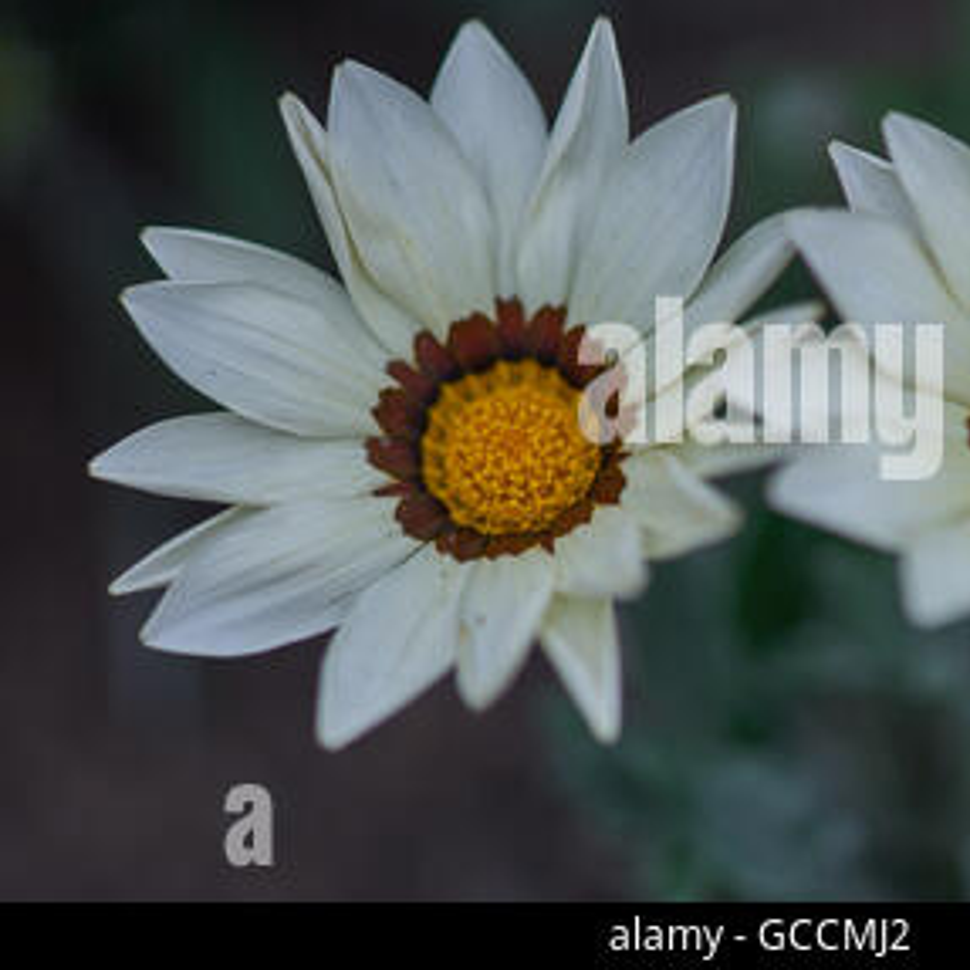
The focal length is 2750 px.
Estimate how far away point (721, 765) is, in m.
0.36
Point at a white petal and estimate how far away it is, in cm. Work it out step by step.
Position in the image: (572, 174)
Opposite edges: (532, 305), (610, 25)
Apparent span = √((610 − 532)² + (305 − 25)²) = 291 px
Real span ≈ 3.0 cm
Depth = focal length × real span / apparent span = 2750 × 3.0 / 291 = 28.4 cm
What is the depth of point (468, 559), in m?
0.28
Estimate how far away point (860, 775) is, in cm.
40.0
